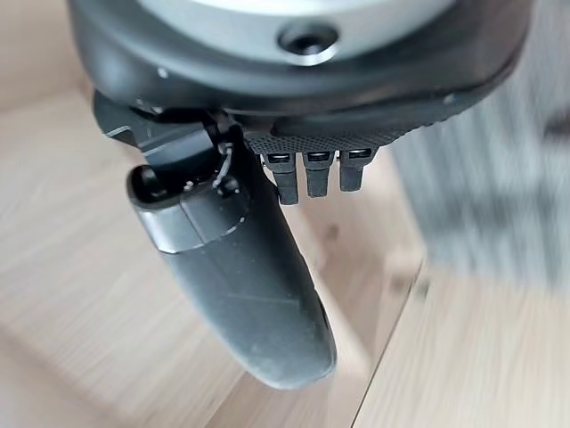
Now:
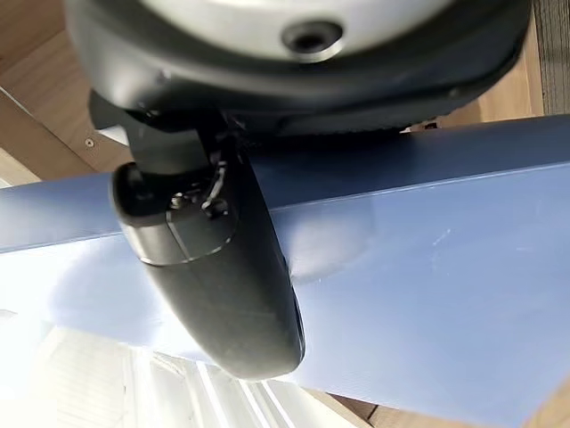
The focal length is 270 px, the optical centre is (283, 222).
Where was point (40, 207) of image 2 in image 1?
out of view
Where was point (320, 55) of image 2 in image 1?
moved
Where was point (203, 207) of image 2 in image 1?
moved
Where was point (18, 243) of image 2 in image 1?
out of view
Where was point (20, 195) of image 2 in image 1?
out of view
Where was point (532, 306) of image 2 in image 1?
out of view
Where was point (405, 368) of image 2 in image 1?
out of view
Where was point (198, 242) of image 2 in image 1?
moved
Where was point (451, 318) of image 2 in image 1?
out of view
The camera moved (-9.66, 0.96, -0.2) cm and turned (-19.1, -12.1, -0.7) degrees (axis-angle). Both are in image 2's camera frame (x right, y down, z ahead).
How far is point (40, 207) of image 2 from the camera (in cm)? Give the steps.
In image 1: out of view, so can't triangulate
Estimated depth: about 11.1 cm
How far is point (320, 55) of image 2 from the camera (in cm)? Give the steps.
In image 1: it moved, so can't triangulate
Estimated depth: about 4.8 cm
